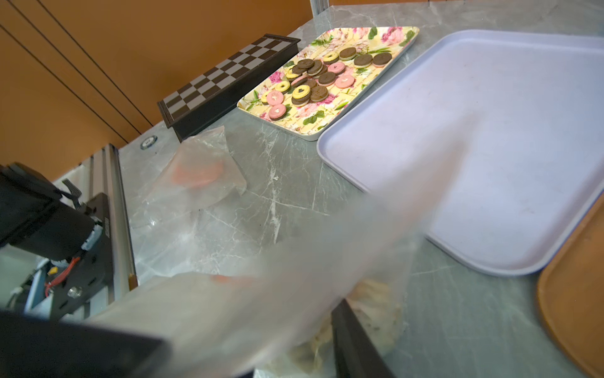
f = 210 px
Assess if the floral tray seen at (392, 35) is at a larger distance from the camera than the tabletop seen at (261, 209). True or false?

True.

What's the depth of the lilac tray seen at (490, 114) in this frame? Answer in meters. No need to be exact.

The depth of the lilac tray seen at (490, 114) is 0.23 m.

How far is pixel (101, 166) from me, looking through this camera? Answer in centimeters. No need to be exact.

From the viewpoint of this photo, pixel (101, 166) is 46 cm away.

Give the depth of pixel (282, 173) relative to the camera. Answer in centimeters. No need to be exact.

From the lens, pixel (282, 173) is about 28 cm away.

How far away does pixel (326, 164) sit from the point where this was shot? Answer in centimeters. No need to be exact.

The camera is separated from pixel (326, 164) by 26 cm.

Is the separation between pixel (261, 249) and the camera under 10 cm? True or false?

False.

